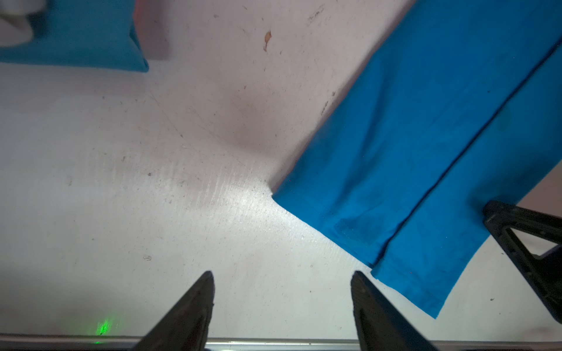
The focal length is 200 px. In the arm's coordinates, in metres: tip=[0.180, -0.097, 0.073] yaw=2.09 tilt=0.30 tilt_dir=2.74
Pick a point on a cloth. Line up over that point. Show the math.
Cloth: pixel (455, 61)
Going straight down, the gripper lands at: (259, 215)
Error right in the picture ~ 0.153 m
Error up in the picture ~ 0.110 m
Picture right, in the arm's axes = (cos(yaw), sin(yaw)) = (cos(2.09), sin(2.09)) = (-0.496, 0.868)
Picture up, in the arm's axes = (-sin(yaw), cos(yaw)) = (-0.868, -0.496)
Move = error right * picture right + error up * picture up = 0.153 * (-0.496, 0.868) + 0.110 * (-0.868, -0.496) = (-0.171, 0.078) m
New position = tip + move = (0.180, -0.097) + (-0.171, 0.078) = (0.009, -0.019) m
Distance to move = sqrt((-0.171)**2 + 0.078**2) = 0.188 m
Lined up to begin with (within 0.02 m)? 0.188 >= 0.02, so no
